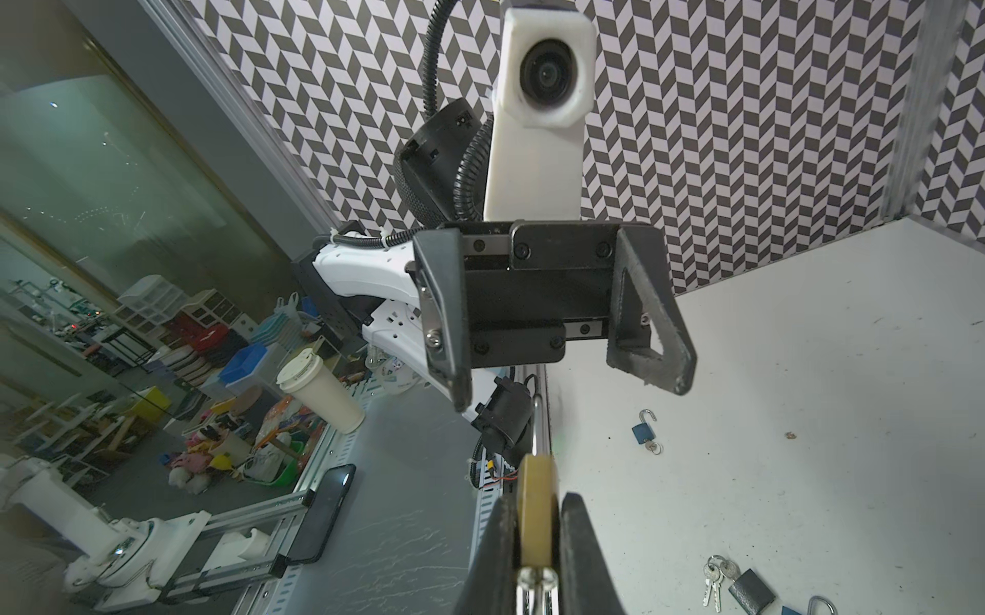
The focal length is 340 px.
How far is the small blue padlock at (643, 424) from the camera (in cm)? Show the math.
Actual size ~ 5.8 cm
Edge pixels: (641, 410), (649, 450)
Size in the image = sqrt((649 - 641)**2 + (450 - 410)**2) = 41 px
Depth = focal length * actual size / size in the image = 340 * 5.8 / 41 = 48.1 cm
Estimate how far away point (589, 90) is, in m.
0.139
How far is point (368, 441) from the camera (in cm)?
73.0
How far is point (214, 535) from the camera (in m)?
0.715
